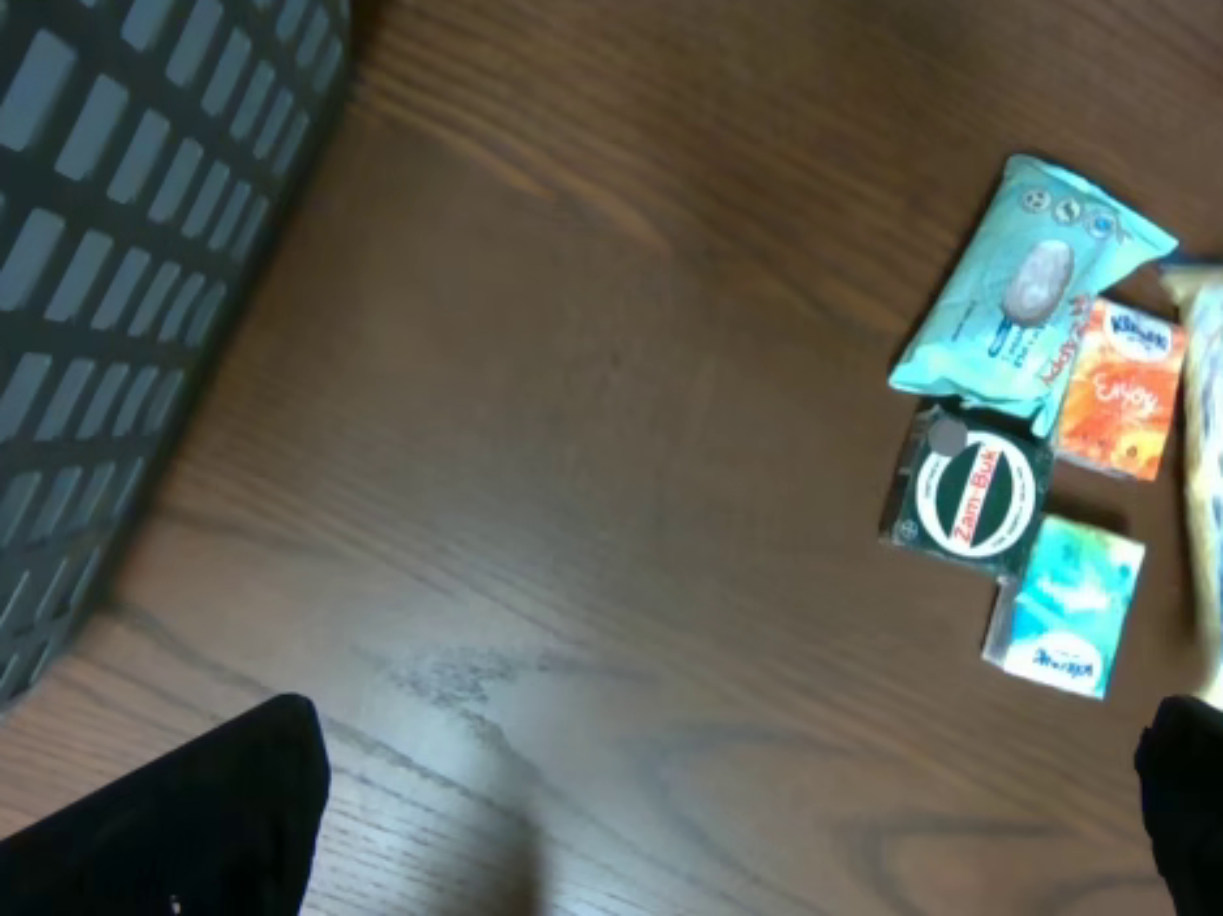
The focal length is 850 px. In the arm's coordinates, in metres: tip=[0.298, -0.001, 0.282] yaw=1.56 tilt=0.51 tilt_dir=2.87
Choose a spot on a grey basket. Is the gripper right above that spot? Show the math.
Grey basket: pixel (113, 105)
Going straight down, the gripper lands at: (630, 543)
Offset right in the picture ≈ -0.135 m
Offset up in the picture ≈ 0.122 m
Picture right, in the arm's axes = (cos(yaw), sin(yaw)) = (cos(1.56), sin(1.56)) = (0.011, 1.000)
Picture up, in the arm's axes = (-sin(yaw), cos(yaw)) = (-1.000, 0.011)
Move = offset right × picture right + offset up × picture up = -0.135 × (0.011, 1.000) + 0.122 × (-1.000, 0.011) = (-0.123, -0.134) m
Target = tip + move = (0.298, -0.001) + (-0.123, -0.134) = (0.175, -0.135) m
Distance to move = √((-0.123)² + (-0.134)²) = 0.182 m
Lined up (within 0.02 m)? 0.182 ≥ 0.02, so no
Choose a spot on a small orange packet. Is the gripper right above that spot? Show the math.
Small orange packet: pixel (1122, 390)
Going straight down, the gripper lands at: (630, 543)
Offset right in the picture ≈ 0.217 m
Offset up in the picture ≈ 0.071 m
Picture right, in the arm's axes = (cos(yaw), sin(yaw)) = (cos(1.56), sin(1.56)) = (0.011, 1.000)
Picture up, in the arm's axes = (-sin(yaw), cos(yaw)) = (-1.000, 0.011)
Move = offset right × picture right + offset up × picture up = 0.217 × (0.011, 1.000) + 0.071 × (-1.000, 0.011) = (-0.069, 0.218) m
Target = tip + move = (0.298, -0.001) + (-0.069, 0.218) = (0.229, 0.217) m
Distance to move = √((-0.069)² + 0.218²) = 0.229 m
Lined up (within 0.02 m)? 0.229 ≥ 0.02, so no
